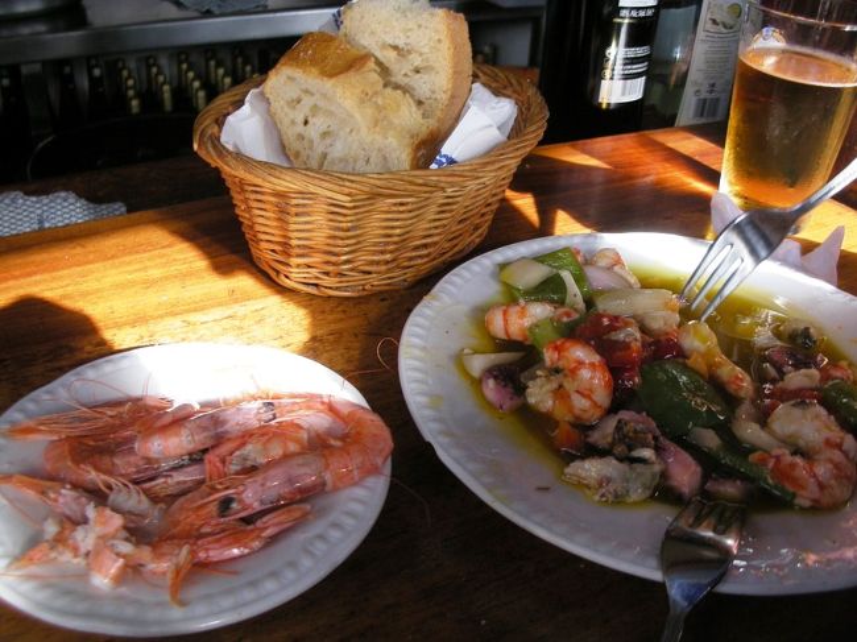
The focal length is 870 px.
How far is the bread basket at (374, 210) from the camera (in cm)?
52.5
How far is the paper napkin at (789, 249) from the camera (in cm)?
51.9
